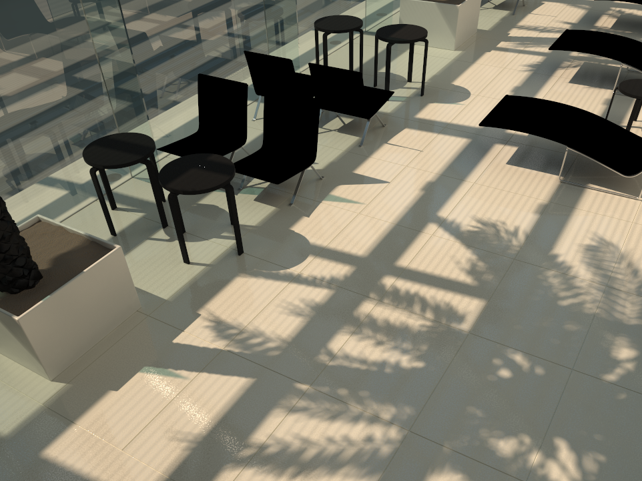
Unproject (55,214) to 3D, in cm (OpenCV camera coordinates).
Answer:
(-275, -26, 617)

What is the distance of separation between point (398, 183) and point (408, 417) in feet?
10.7

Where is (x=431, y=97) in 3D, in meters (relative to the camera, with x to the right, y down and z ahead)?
(1.53, -1.95, 8.55)

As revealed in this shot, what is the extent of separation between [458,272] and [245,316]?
1.96m

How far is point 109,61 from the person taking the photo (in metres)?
6.16

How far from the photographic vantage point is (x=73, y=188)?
248 inches

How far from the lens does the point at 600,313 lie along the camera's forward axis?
189 inches

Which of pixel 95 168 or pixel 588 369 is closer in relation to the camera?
pixel 588 369

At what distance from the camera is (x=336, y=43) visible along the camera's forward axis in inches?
400

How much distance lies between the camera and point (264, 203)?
6.42 m

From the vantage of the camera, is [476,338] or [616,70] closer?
[476,338]

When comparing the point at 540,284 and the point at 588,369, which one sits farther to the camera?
the point at 540,284

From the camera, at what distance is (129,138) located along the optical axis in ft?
19.7

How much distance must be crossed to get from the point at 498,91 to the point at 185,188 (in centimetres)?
526

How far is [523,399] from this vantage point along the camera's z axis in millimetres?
4077

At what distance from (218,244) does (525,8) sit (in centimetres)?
869

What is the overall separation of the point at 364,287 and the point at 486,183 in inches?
88.7

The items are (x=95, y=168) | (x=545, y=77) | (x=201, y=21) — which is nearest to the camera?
(x=95, y=168)

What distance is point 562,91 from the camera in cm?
855

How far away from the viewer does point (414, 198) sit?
20.9 ft

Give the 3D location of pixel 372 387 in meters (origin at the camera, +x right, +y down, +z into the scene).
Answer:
(0.39, 1.09, 4.22)

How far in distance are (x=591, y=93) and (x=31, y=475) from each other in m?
8.20

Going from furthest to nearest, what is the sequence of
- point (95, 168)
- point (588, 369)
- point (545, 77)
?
1. point (545, 77)
2. point (95, 168)
3. point (588, 369)
